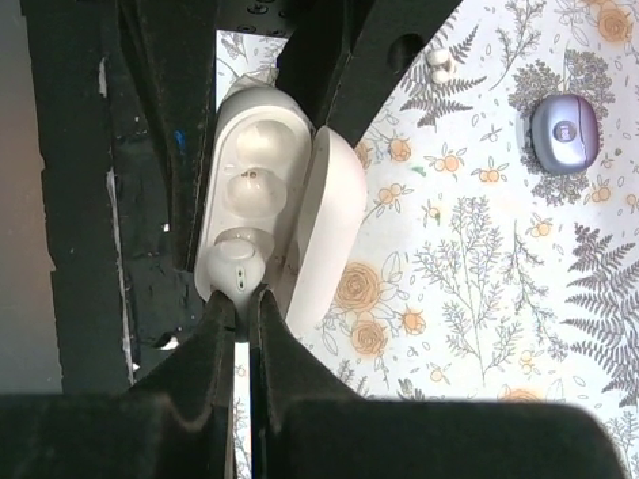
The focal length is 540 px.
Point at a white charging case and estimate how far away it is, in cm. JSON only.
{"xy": [286, 190], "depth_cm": 14.0}
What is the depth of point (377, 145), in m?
0.431
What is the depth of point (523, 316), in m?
0.434
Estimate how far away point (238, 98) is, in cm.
13.0
